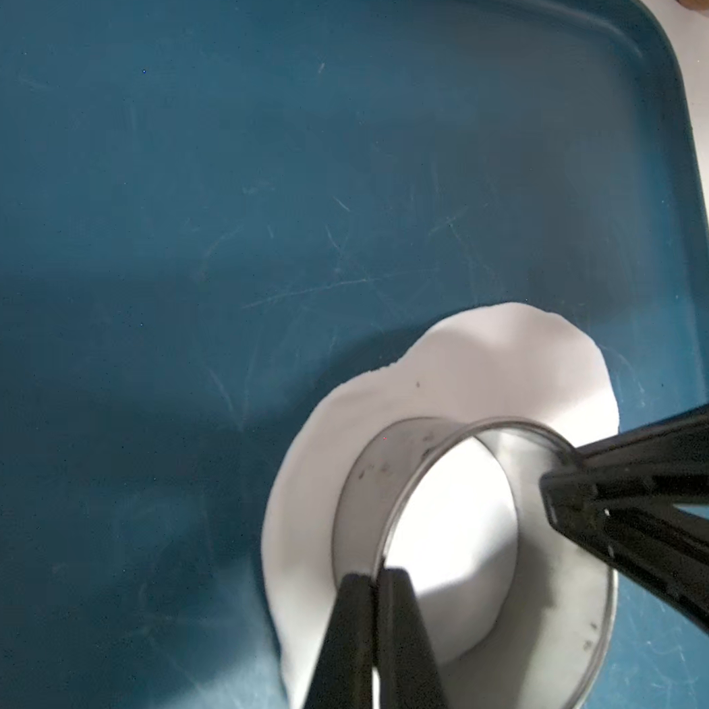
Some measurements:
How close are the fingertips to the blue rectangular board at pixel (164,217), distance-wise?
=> 9.4 centimetres.
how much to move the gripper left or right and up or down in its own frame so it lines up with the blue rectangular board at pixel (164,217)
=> Left: 5.3 centimetres, up: 6.1 centimetres.
